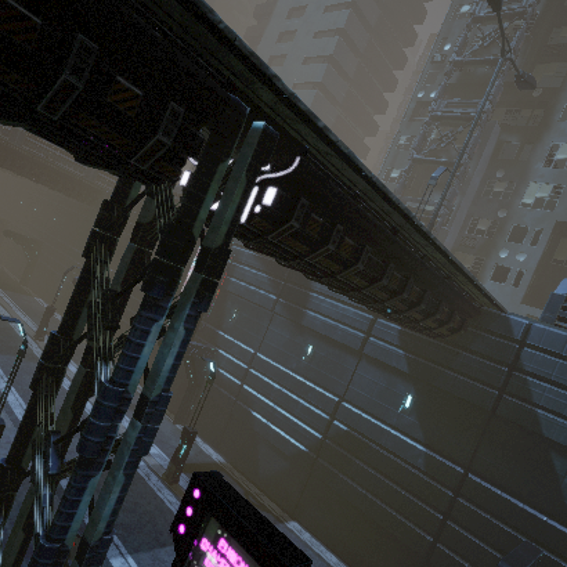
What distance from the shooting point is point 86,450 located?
293 inches

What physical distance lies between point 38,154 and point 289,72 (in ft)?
94.4

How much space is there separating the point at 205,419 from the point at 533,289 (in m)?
23.8

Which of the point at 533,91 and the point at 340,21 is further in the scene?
the point at 340,21

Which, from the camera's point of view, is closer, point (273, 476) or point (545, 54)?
point (273, 476)

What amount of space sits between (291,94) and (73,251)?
39.6m

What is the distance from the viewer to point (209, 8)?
5583 millimetres

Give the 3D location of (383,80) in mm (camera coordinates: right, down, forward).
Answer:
(12231, -24327, 55714)

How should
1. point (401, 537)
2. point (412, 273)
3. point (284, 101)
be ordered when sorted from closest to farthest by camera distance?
point (284, 101), point (412, 273), point (401, 537)

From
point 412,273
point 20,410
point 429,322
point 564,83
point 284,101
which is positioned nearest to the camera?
point 284,101

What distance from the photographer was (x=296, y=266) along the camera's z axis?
1168cm

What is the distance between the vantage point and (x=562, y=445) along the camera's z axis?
1426cm

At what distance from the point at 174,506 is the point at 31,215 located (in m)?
45.2

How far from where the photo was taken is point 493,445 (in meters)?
15.6

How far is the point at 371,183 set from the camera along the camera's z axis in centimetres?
920

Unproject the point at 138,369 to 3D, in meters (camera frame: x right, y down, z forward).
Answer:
(-2.55, 1.56, 7.76)

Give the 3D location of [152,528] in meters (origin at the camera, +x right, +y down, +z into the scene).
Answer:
(-4.58, 8.65, 14.94)

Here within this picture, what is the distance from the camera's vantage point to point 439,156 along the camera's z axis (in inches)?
1389

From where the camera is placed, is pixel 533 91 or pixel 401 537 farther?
pixel 533 91

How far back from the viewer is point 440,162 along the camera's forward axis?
3372 cm

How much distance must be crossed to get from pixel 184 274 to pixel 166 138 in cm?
2417

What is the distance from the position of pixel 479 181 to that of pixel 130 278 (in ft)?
101

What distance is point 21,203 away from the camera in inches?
2131
